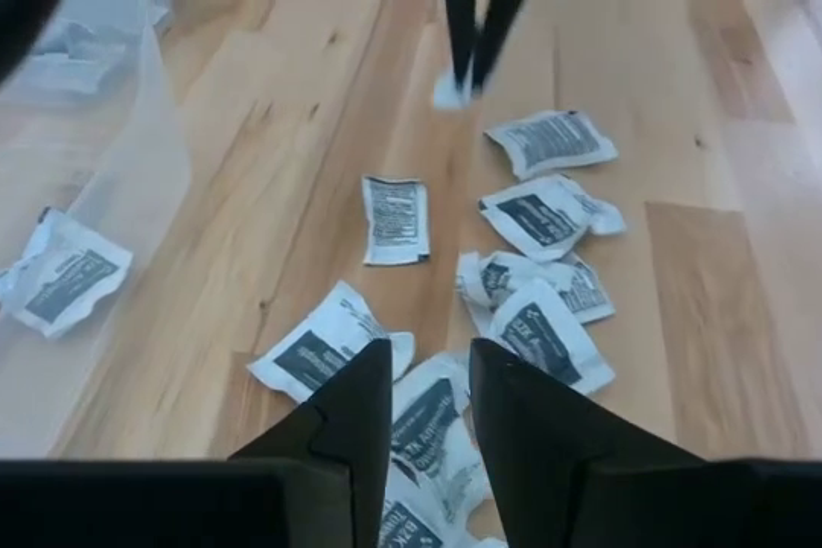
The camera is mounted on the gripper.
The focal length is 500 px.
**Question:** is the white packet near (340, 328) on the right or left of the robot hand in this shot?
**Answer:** Left

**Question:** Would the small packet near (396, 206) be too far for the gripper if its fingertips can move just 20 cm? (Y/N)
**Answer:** N

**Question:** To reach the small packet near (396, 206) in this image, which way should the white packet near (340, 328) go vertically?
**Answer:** Up

